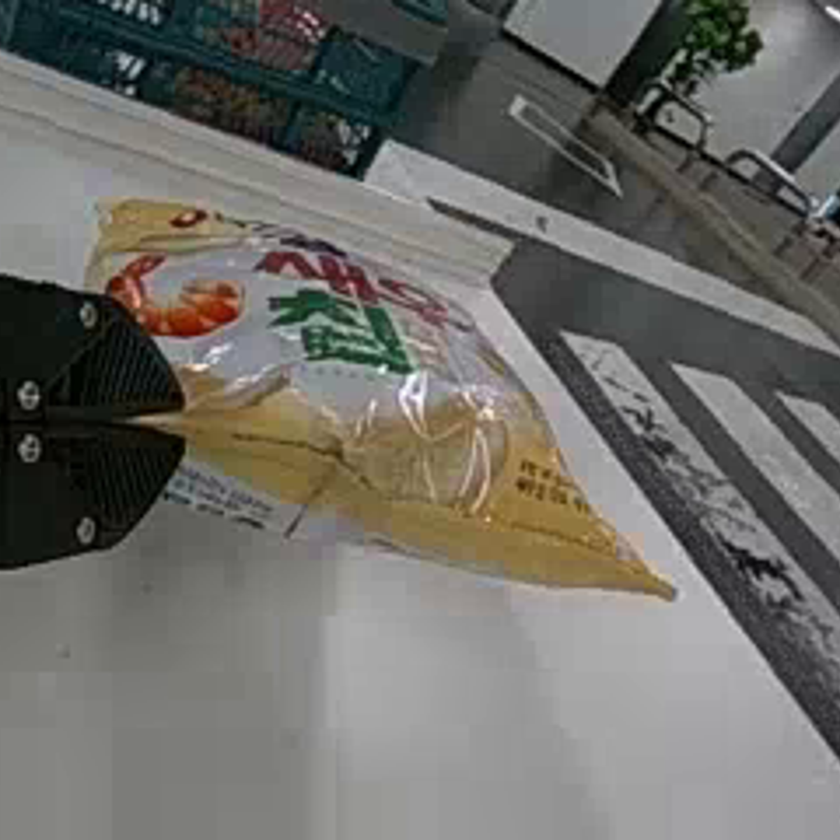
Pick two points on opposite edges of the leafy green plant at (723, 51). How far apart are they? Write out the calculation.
Real size ≈ 74.8 cm
Opposite edges: (685, 40), (755, 60)
Apparent size = √((755 - 685)² + (60 - 40)²) = 73 px
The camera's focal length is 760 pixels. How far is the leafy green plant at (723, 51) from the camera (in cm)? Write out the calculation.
Depth = focal length · real size / apparent size = 760 · 74.8 / 73 = 778.7 cm
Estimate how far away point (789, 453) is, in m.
3.326
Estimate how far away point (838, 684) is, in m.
2.066
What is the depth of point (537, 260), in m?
3.452
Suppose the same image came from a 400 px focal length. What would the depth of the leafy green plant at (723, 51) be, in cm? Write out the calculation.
Depth = focal length · real size / apparent size = 400 · 74.8 / 73 = 409.9 cm
